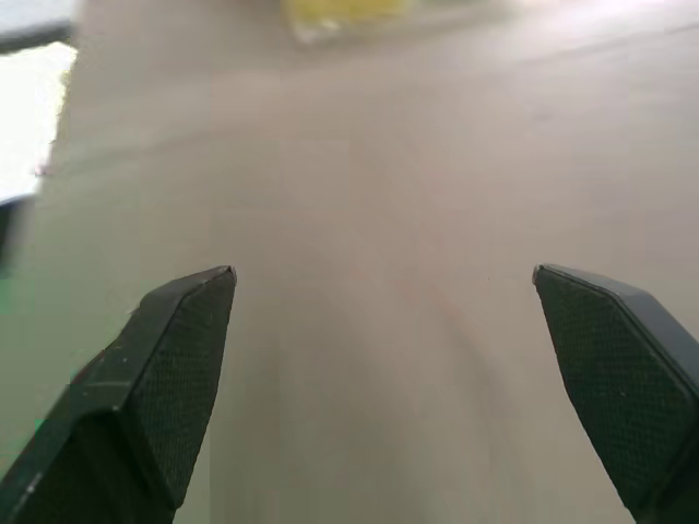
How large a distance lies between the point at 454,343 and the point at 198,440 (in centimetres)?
10.1

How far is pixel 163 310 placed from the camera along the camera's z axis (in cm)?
7.0

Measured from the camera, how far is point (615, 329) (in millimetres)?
70

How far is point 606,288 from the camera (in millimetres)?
76

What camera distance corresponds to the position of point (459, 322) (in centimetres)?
16.1

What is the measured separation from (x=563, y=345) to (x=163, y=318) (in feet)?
0.26

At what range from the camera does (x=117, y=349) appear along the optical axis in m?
0.06

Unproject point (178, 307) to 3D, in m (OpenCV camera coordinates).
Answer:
(-0.028, 0.007, 0.070)

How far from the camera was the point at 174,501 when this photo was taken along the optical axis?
0.07m

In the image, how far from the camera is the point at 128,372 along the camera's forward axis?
5.9 centimetres

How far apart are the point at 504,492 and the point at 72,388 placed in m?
0.09

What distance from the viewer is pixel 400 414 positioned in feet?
0.42

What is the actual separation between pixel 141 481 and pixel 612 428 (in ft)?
0.25

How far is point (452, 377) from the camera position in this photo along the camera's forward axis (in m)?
0.14

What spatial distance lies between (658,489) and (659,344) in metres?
0.02

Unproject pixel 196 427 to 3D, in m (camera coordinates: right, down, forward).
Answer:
(-0.027, 0.028, 0.074)

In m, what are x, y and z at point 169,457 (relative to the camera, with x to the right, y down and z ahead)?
(-0.027, 0.029, 0.065)

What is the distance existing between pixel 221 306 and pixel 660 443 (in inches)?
3.13
